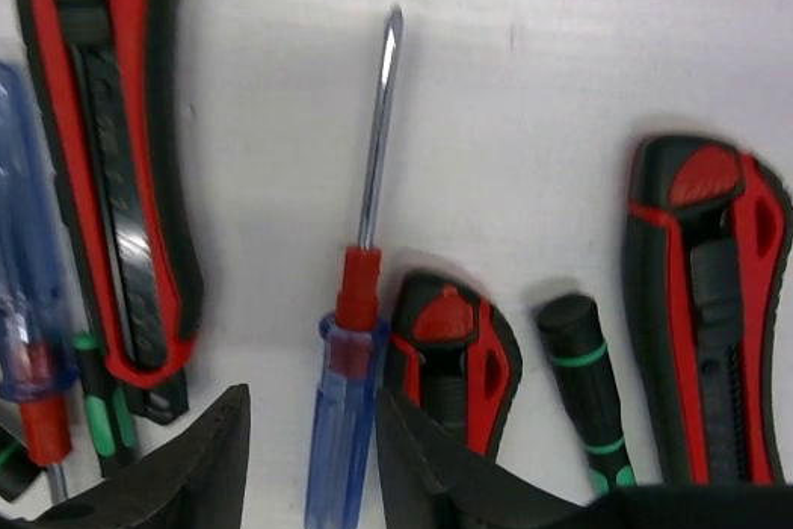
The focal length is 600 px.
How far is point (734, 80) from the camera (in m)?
0.155
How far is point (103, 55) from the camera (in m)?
0.145
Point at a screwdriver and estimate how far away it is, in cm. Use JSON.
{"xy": [568, 322], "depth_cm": 16.7}
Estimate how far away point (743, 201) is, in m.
0.150
